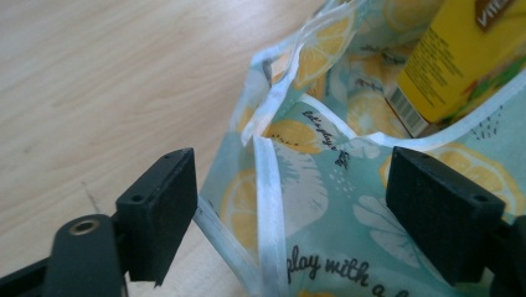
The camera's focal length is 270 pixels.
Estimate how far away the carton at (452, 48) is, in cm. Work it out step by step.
Real size ≈ 4.7 cm
Edges: (432, 22), (485, 90)
Size in pixels = √((485 - 432)² + (90 - 22)²) = 86 px
Distance = focal length · real size / size in pixels = 270 · 4.7 / 86 = 14.8 cm
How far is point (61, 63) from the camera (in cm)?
24.3
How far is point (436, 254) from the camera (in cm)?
7.3
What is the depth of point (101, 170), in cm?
19.7
